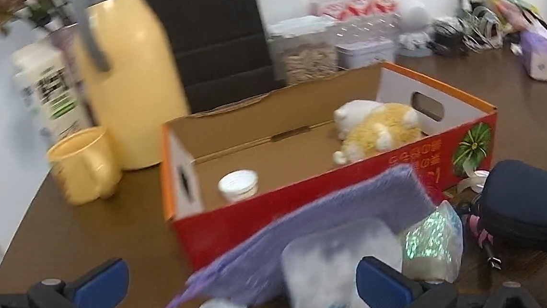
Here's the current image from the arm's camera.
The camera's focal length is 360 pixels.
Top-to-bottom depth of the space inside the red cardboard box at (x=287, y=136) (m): 0.07
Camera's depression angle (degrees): 28
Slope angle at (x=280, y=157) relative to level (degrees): 2
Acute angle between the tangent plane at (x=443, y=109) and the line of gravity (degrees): 13
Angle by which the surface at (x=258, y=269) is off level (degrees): 72
